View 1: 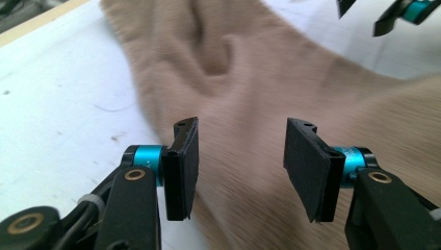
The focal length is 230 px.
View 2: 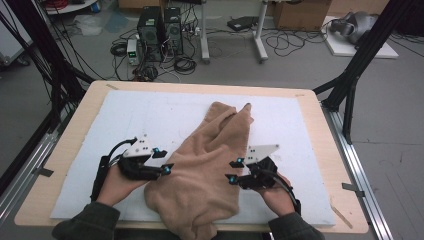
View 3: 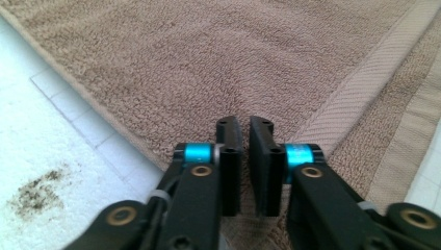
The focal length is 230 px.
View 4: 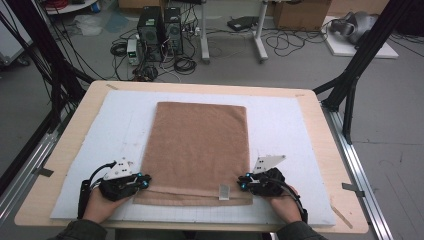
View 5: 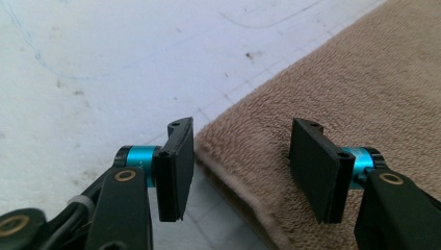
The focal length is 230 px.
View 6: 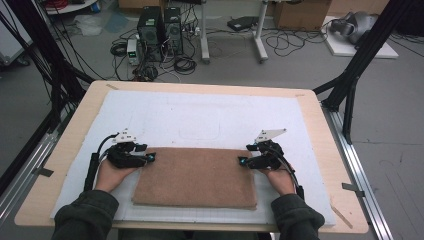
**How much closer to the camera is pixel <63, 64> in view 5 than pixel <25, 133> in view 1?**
7.6 centimetres

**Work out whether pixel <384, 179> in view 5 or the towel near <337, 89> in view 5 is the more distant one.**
the towel near <337, 89> in view 5

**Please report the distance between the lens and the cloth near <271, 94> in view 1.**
23.9 centimetres

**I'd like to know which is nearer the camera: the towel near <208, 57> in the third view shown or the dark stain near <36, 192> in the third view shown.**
the dark stain

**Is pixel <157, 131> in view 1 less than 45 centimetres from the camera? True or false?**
true

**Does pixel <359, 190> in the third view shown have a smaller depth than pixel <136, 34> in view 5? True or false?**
true

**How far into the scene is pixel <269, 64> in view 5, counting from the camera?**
16.3 centimetres

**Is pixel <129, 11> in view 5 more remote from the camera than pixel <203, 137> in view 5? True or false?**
true

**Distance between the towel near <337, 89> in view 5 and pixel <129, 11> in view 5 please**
16.4 centimetres

